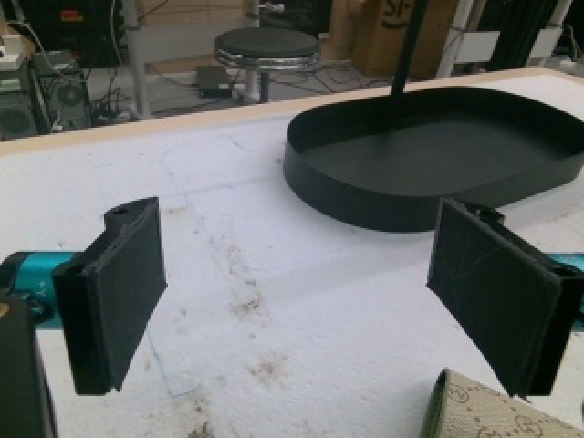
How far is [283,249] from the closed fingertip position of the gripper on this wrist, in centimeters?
13.9

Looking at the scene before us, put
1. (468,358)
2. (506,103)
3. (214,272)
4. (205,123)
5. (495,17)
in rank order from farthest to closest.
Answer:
(495,17) > (506,103) > (205,123) > (214,272) > (468,358)

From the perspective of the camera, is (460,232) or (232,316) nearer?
(460,232)

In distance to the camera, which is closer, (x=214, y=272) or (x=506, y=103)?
(x=214, y=272)

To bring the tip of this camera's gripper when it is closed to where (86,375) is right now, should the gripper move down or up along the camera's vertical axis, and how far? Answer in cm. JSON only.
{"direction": "down", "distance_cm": 2.2}

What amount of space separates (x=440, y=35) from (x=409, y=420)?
2.603 meters

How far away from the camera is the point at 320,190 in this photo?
0.279 m

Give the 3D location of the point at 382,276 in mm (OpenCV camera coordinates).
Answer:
(53, 34, 241)

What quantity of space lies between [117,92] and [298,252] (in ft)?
6.547

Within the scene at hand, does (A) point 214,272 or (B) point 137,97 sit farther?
(B) point 137,97

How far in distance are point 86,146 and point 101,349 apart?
315 mm

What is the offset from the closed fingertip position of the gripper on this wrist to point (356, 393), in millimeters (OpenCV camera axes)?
(28, 71, 66)

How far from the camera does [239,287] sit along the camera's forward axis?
22.3 centimetres

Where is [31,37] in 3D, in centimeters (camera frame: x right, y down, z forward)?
(-142.2, -99.4, 204.9)

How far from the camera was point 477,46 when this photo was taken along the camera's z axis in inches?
82.66

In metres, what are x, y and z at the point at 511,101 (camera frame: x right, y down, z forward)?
(0.231, -0.125, 0.434)

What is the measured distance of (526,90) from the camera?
557mm

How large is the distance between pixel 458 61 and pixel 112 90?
1.808 metres

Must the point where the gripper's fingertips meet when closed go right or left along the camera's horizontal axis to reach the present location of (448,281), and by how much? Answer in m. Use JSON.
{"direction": "right", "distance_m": 0.038}

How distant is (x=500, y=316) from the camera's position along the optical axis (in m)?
0.082

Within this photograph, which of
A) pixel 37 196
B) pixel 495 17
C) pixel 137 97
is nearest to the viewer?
pixel 37 196

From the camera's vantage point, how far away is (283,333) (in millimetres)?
201

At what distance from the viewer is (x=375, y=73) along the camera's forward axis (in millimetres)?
2616

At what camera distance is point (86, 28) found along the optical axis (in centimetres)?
217.1

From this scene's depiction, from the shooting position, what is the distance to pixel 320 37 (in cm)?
277.7

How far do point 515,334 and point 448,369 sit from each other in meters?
0.106

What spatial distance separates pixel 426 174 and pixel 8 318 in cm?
33.1
